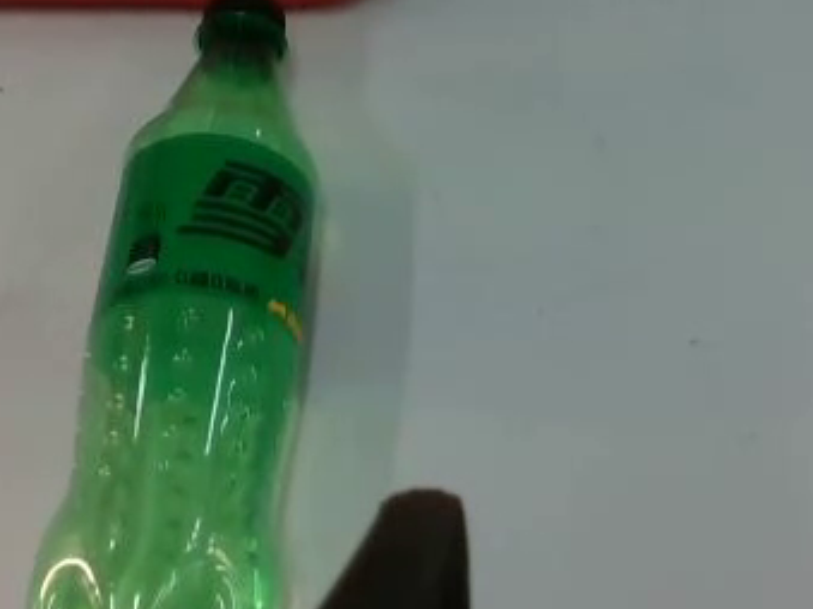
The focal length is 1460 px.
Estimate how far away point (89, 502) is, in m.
0.388
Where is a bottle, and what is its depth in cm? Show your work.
Pixel: (157, 562)
Endpoints: (91, 330), (304, 377)
Span in the image = √((304 − 91)² + (377 − 330)²) = 218 px
True span ≈ 6.2 cm
Distance = focal length × true span ÷ span in the image = 1460 × 6.2 ÷ 218 = 41.5 cm
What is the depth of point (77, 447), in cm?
40.7
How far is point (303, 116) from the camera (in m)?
0.537
